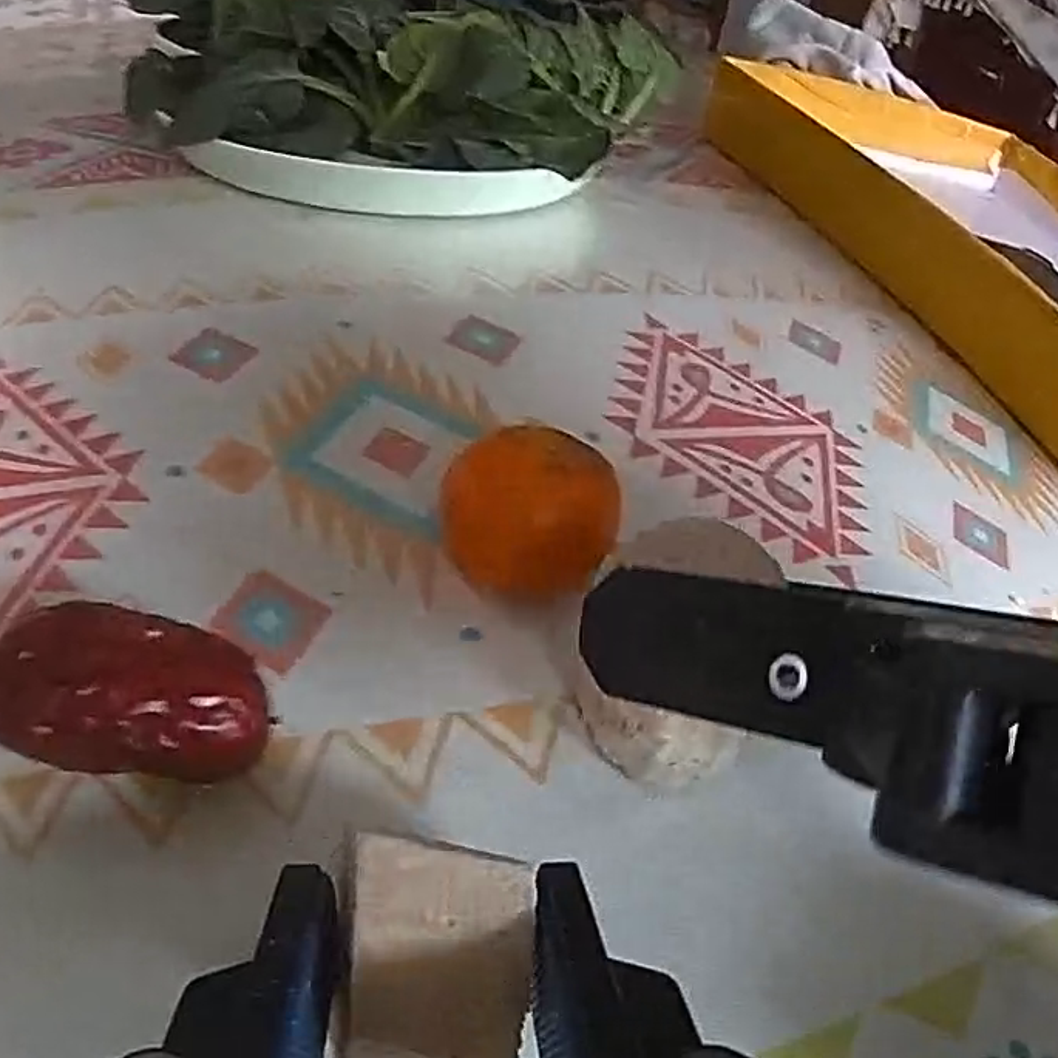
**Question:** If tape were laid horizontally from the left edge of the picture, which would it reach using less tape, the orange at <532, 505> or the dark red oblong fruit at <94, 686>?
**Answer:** the dark red oblong fruit

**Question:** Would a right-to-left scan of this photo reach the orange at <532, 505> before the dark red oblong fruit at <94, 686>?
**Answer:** yes

